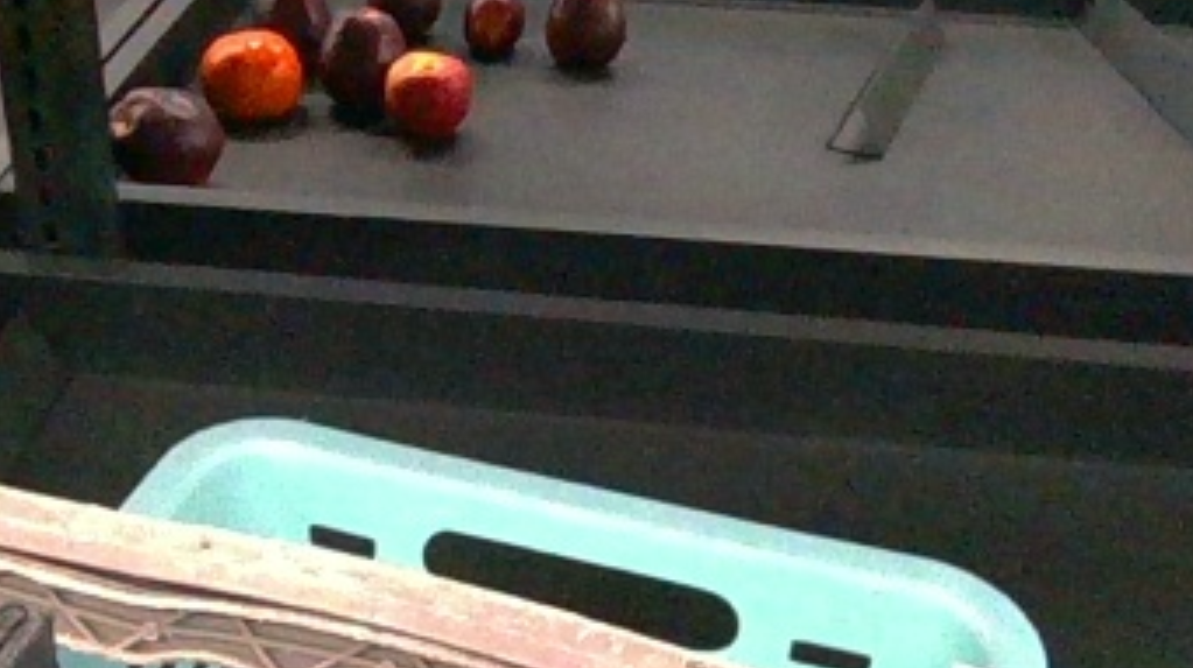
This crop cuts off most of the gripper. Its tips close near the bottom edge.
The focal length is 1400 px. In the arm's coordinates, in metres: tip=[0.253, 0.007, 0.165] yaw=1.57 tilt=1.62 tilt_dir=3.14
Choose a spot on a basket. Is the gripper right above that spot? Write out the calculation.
Basket: pixel (914, 606)
Spot straight below the gripper: below the picture
Error right in the picture: about 0.125 m
Error up in the picture: about 0.256 m
Picture right, in the arm's axes = (cos(yaw), sin(yaw)) = (cos(1.57), sin(1.57)) = (0.001, 1.000)
Picture up, in the arm's axes = (-sin(yaw), cos(yaw)) = (-1.000, 0.001)
Move = error right * picture right + error up * picture up = 0.125 * (0.001, 1.000) + 0.256 * (-1.000, 0.001) = (-0.256, 0.125) m
Target = tip + move = (0.253, 0.007) + (-0.256, 0.125) = (-0.003, 0.132) m
Length of the move = sqrt((-0.256)^2 + 0.125^2) = 0.285 m
Lined up (within 0.02 m)? 0.285 >= 0.02, so no
